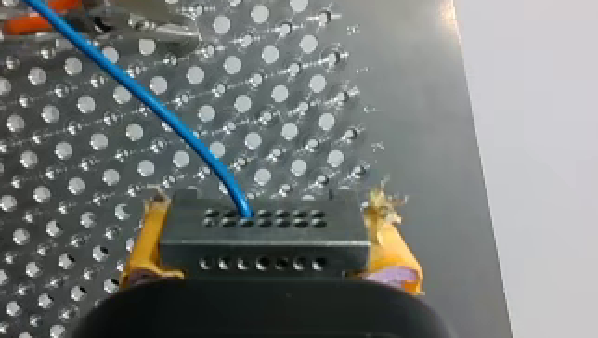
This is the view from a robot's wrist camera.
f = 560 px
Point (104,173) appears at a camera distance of 303 millimeters.
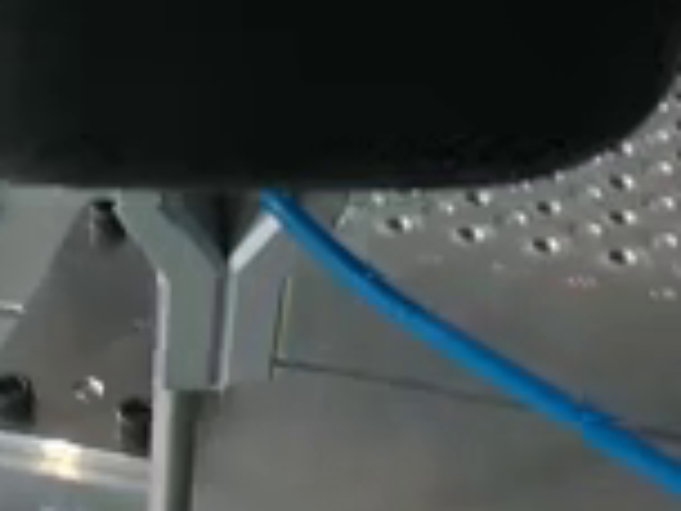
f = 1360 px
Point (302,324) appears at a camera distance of 351 millimeters.
